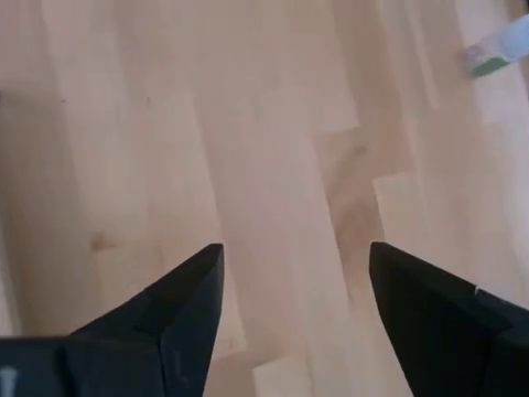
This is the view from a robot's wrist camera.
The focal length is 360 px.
fingertips to the white-capped bottle along approach axis = 25 cm.
gripper lateral delta to the white-capped bottle = Right 21 cm.
